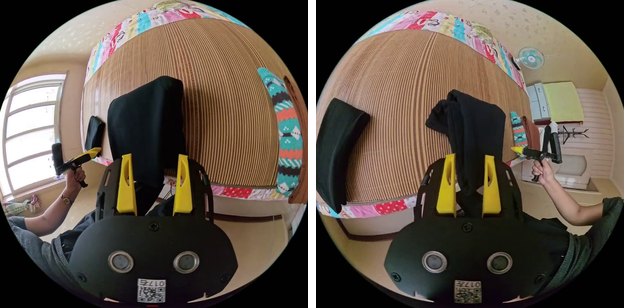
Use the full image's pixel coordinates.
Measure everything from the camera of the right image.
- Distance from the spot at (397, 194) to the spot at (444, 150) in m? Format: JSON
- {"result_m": 0.16}
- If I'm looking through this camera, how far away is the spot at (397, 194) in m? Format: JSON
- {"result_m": 0.15}
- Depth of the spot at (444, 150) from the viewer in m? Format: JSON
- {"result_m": 0.22}
